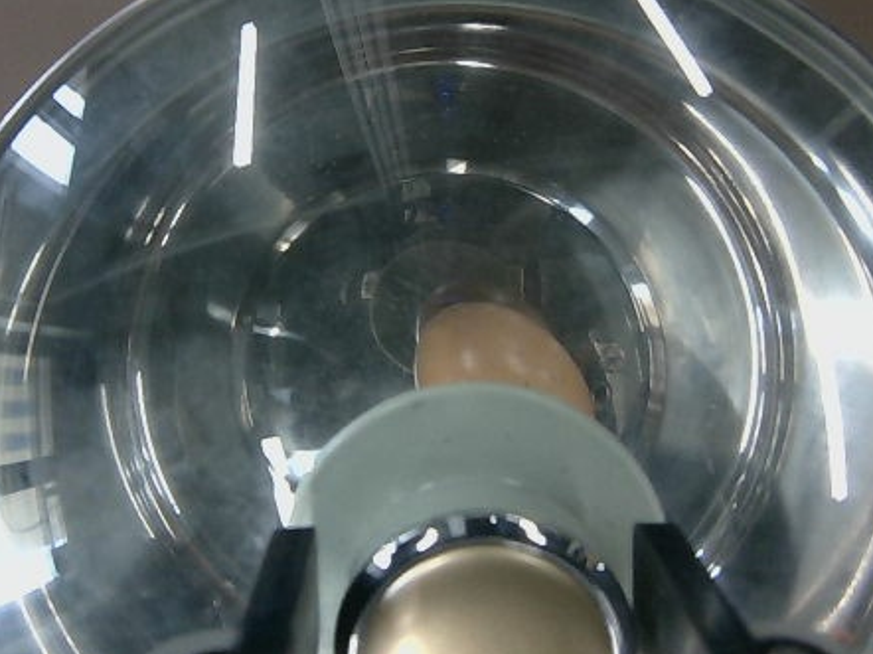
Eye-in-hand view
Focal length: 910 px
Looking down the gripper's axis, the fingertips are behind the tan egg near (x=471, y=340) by 112 mm.
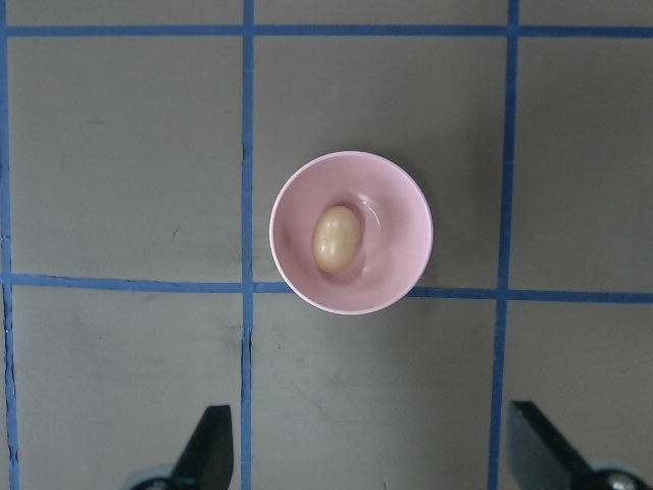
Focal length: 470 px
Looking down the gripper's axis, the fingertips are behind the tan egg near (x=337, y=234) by 255 mm.
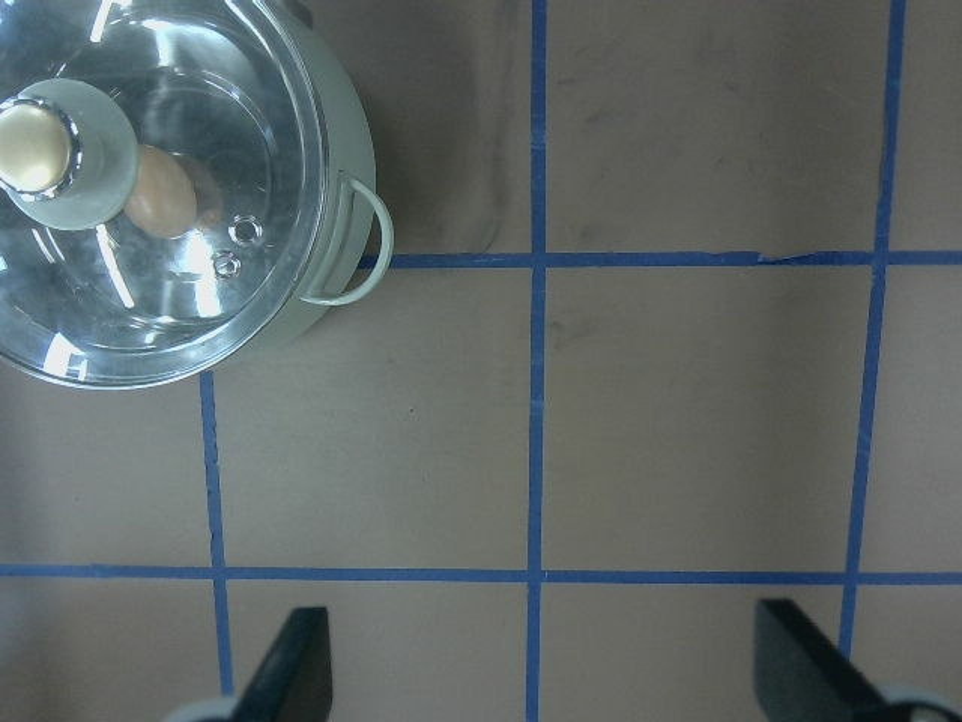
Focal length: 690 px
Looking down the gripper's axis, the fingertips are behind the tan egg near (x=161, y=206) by 241 mm.
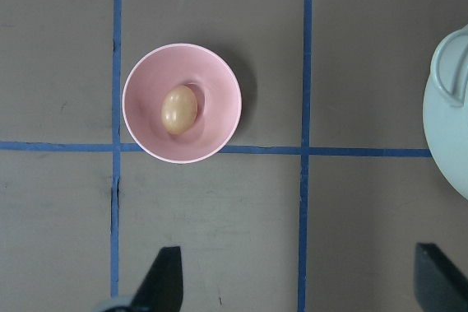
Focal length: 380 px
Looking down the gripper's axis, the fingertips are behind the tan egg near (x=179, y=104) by 292 mm.
